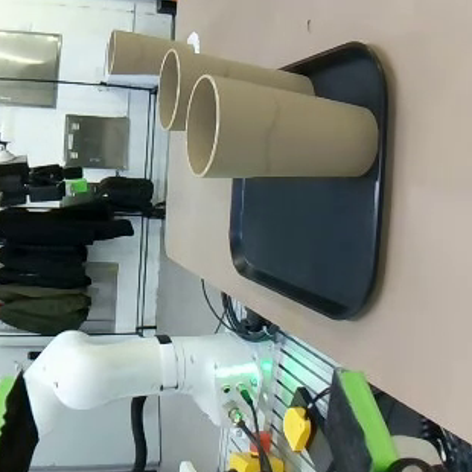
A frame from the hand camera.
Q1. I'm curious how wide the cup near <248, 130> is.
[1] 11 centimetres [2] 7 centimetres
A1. 2

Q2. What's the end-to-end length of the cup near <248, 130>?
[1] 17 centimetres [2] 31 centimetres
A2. 1

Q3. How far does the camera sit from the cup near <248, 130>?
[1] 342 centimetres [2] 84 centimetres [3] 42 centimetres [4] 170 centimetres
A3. 3

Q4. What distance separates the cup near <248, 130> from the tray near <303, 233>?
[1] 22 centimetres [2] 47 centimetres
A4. 1

